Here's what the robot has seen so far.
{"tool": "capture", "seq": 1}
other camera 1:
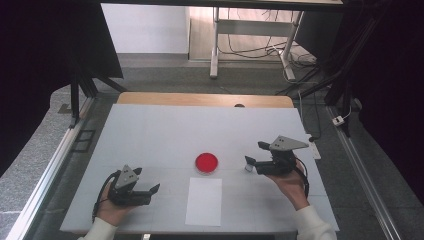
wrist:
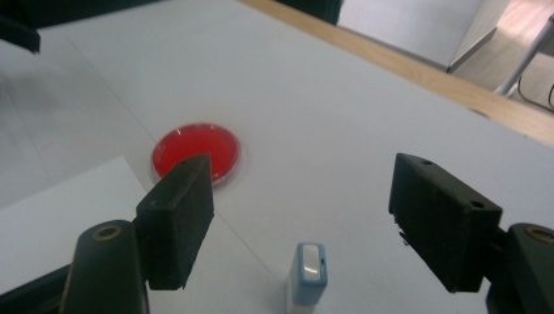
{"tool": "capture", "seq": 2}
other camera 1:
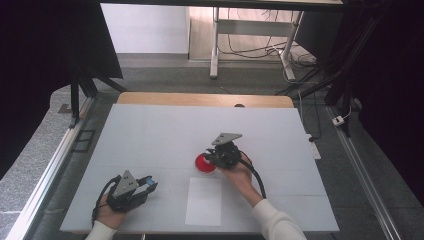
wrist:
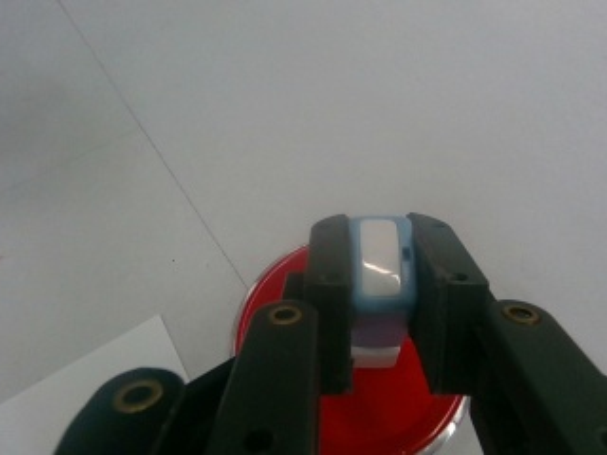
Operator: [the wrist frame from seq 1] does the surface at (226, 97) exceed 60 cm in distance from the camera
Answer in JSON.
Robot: {"answer": false}
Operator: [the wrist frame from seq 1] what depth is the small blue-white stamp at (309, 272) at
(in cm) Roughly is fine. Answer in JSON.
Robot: {"answer_cm": 14}
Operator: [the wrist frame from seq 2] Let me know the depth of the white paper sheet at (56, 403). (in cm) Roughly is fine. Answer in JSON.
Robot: {"answer_cm": 15}
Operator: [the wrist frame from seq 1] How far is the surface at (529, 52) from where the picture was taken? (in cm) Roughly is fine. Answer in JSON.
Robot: {"answer_cm": 125}
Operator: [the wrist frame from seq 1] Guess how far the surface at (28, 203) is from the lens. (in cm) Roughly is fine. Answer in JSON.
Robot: {"answer_cm": 23}
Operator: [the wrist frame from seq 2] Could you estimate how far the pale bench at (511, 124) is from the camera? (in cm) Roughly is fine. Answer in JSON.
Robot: {"answer_cm": 19}
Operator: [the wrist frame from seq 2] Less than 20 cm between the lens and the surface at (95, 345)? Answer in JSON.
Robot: {"answer": true}
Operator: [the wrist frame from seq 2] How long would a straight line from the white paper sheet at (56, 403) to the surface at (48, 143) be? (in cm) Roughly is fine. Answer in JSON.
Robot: {"answer_cm": 13}
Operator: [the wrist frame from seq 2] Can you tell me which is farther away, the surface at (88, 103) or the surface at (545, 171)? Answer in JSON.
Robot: {"answer": "surface at (88, 103)"}
